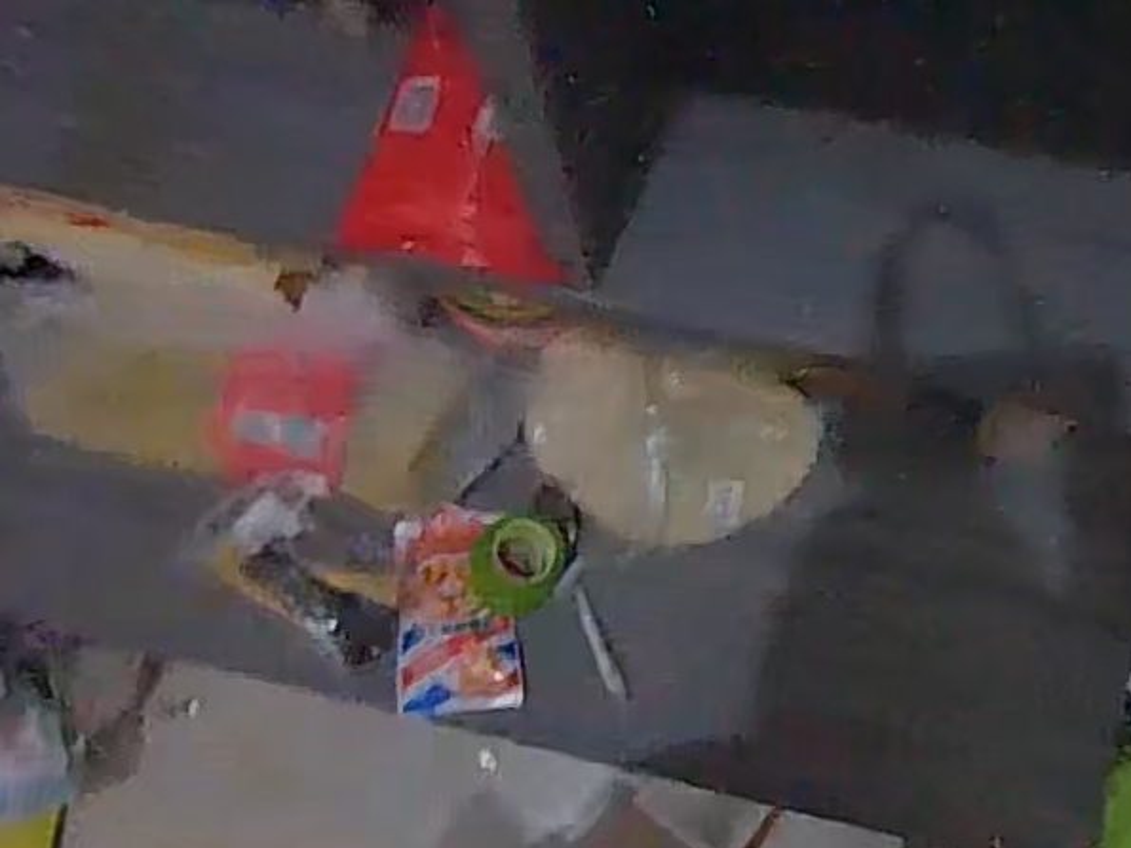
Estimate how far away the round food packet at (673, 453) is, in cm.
88.2
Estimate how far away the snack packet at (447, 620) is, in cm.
89.4
